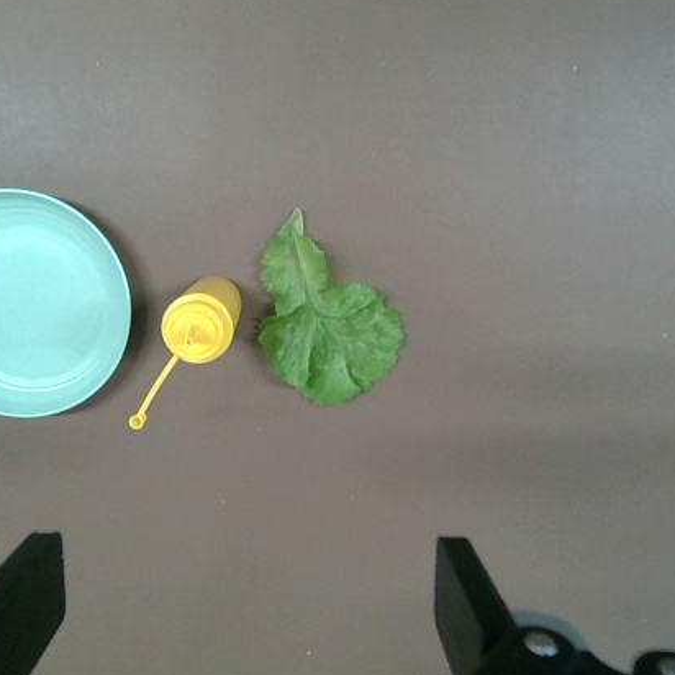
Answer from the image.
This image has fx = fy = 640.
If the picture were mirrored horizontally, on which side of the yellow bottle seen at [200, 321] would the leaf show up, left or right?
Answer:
left
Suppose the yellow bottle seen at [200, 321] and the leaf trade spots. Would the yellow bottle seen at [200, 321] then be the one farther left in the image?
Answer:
no
